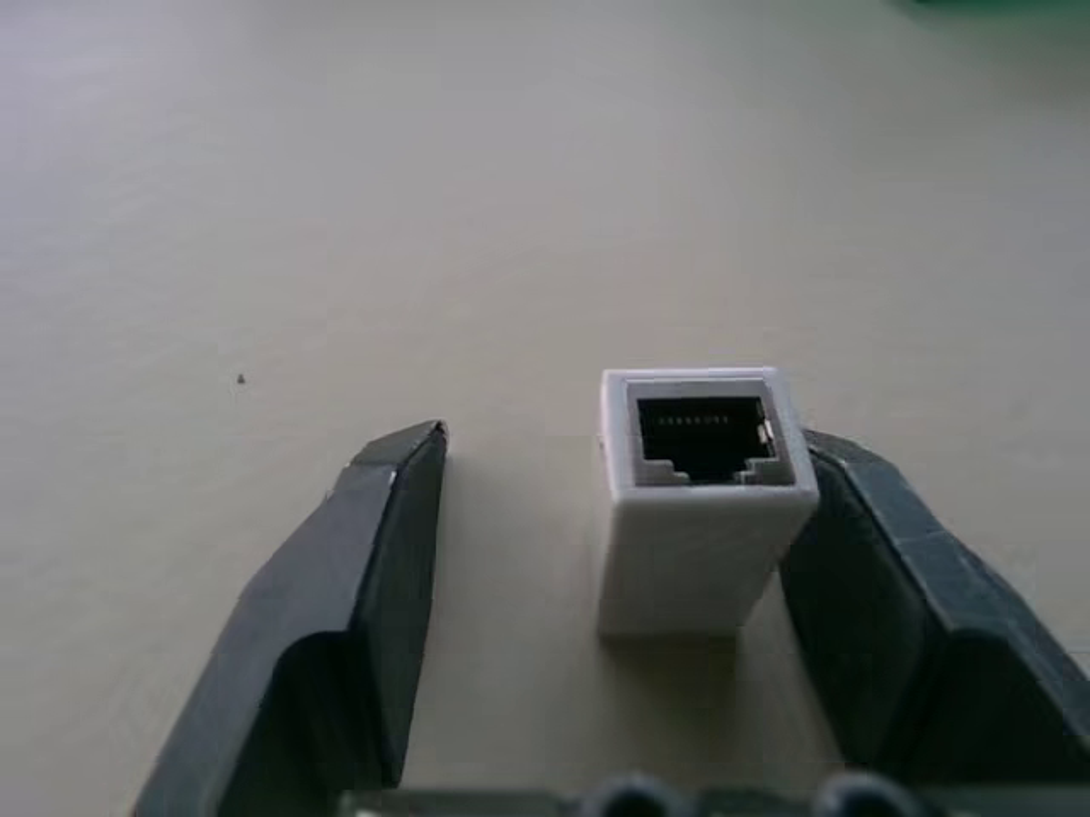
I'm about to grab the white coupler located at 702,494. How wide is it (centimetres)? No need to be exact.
2 cm
